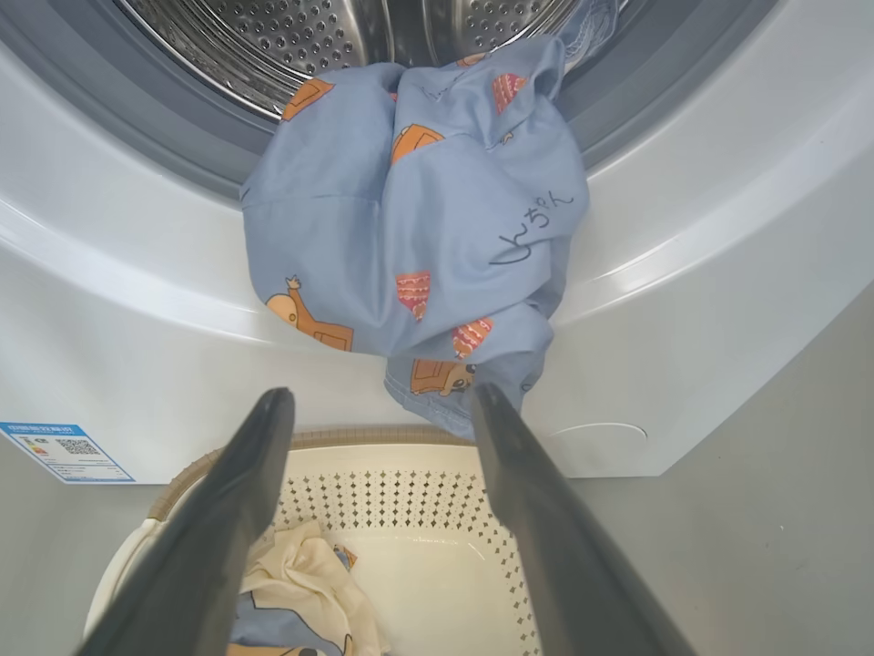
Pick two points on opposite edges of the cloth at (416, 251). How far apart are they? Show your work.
Physical span ≈ 13.8 cm
Edges: (252, 279), (578, 224)
Span in pixels = √((578 - 252)² + (279 - 224)²) = 331 px
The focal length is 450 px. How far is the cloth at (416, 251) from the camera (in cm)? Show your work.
Depth = focal length · physical span / span in pixels = 450 · 13.8 / 331 = 18.8 cm
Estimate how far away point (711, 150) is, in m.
0.207
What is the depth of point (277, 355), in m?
0.280
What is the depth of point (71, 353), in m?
0.265
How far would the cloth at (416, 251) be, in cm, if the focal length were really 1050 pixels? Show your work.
Depth = focal length · physical span / span in pixels = 1050 · 13.8 / 331 = 43.8 cm
